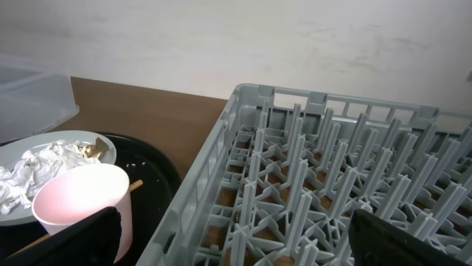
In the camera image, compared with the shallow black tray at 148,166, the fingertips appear lower.
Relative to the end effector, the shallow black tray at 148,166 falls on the left.
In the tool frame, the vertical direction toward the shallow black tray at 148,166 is down.
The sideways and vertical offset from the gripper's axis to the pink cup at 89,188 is 15.2 cm to the left and 8.6 cm down.
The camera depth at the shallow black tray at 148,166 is 38.0 cm.
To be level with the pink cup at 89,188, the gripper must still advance 12.9 cm.
